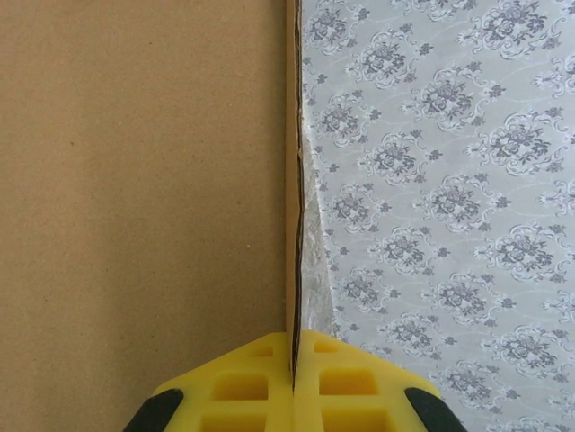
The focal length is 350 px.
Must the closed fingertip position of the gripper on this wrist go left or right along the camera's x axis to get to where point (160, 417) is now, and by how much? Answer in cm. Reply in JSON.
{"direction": "left", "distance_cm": 2.2}

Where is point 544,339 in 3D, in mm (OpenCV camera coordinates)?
(283, 136, 383)

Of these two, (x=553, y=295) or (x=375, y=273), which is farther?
(x=375, y=273)

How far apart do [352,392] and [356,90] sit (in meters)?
0.414

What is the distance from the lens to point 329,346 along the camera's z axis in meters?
0.081

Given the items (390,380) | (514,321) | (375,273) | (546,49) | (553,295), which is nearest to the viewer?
(390,380)

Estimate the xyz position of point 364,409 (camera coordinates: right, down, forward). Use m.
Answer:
(0.013, 0.033, 0.059)

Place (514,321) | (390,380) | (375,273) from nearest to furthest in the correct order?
(390,380), (514,321), (375,273)

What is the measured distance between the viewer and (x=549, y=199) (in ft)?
1.158

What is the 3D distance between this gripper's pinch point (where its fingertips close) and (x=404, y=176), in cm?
36.9

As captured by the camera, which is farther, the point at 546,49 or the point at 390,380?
the point at 546,49

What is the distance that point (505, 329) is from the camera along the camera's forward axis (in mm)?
402

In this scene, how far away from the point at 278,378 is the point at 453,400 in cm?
49.0

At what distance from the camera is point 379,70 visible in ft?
1.355

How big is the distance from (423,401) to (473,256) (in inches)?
15.52

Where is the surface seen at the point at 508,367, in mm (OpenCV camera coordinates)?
(259, 178, 409)

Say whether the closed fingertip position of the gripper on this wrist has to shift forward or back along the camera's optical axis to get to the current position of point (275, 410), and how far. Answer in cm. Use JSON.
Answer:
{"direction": "back", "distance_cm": 3.5}

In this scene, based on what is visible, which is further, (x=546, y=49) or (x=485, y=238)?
(x=485, y=238)

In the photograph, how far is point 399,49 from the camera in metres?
0.396

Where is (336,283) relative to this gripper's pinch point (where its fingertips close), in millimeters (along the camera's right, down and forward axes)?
(68, 61, 415)

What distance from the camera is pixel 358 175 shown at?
1.494 ft

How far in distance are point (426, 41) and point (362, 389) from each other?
406mm

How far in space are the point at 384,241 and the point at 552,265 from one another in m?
0.178

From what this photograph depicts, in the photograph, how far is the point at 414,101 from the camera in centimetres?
40.0

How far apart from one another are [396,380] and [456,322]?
0.422 metres

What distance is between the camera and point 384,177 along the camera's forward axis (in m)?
0.439

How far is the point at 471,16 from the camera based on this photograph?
354 millimetres
